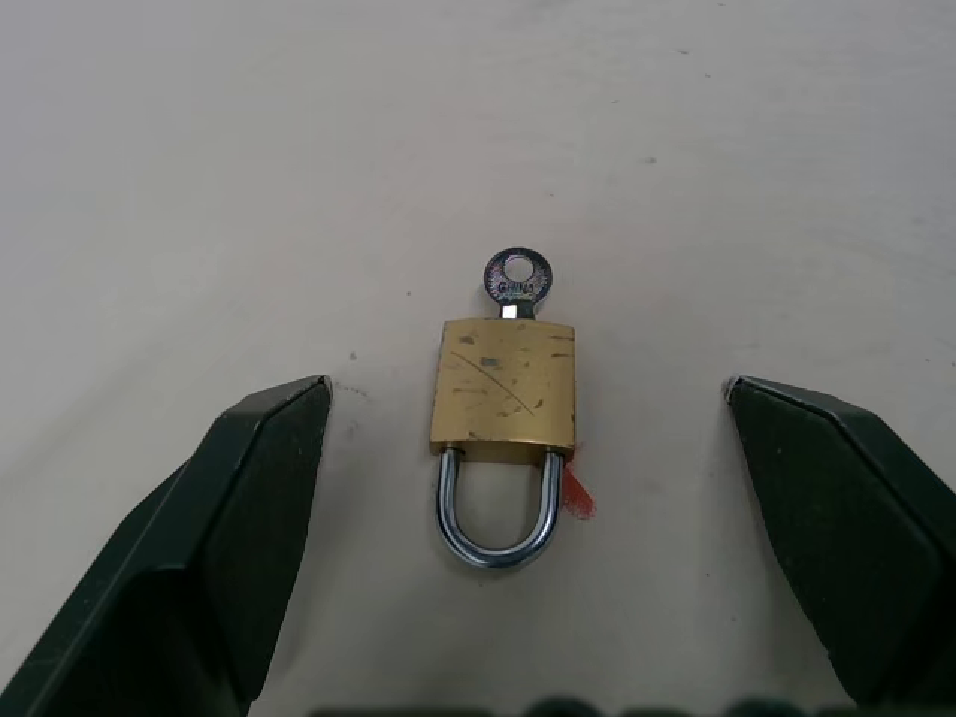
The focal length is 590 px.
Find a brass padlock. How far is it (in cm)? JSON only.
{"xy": [505, 366], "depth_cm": 9.6}
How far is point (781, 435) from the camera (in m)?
0.083
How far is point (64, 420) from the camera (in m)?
0.103
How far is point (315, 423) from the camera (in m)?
0.089
